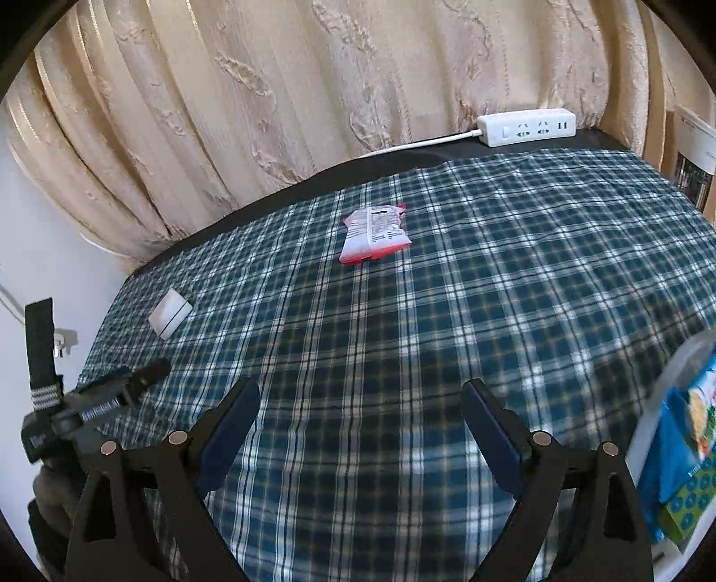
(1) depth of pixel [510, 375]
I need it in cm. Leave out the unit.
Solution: 14.5
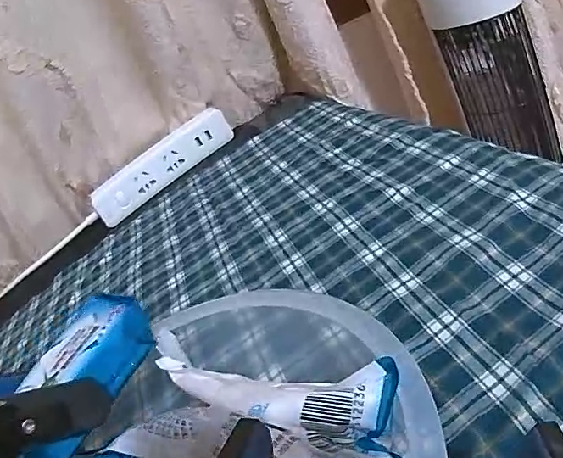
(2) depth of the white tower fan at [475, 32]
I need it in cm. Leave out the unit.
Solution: 54.1
